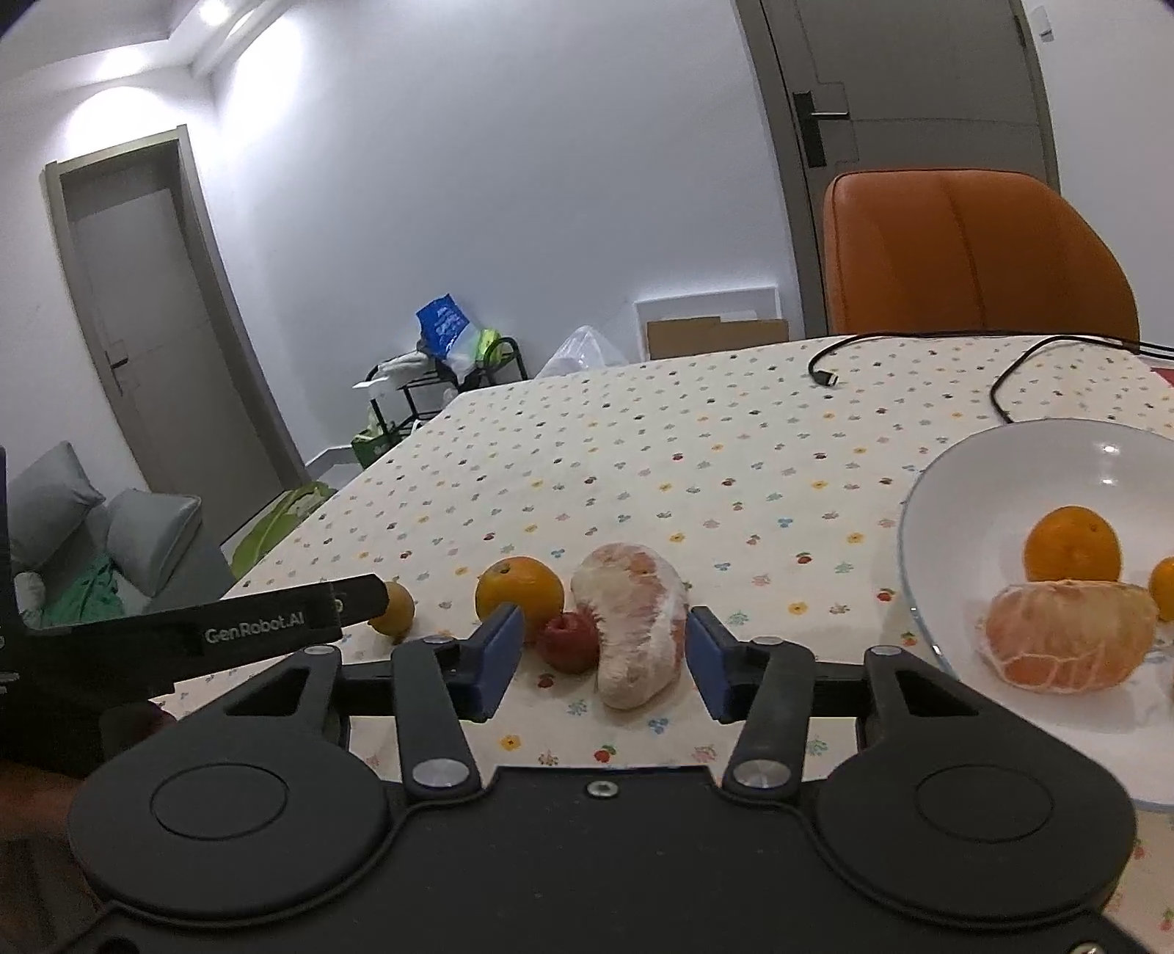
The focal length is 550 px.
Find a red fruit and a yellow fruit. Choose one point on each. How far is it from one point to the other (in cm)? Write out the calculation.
Red fruit: at (569, 641), depth ~ 20.7 cm
Yellow fruit: at (401, 624), depth ~ 25.2 cm
Gap in the image plane ~ 8.7 cm
Depth gap = 25.2 - 20.7 = 4.5 cm
Straight-line distance = sqrt(gap in the image plane**2 + depth gap**2) = sqrt(8.7**2 + 4.5**2) = 9.8 cm
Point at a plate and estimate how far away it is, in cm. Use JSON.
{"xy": [972, 511], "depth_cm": 19.2}
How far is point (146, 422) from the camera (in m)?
1.82
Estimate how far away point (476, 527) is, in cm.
33.1
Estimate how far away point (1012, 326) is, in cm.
51.0
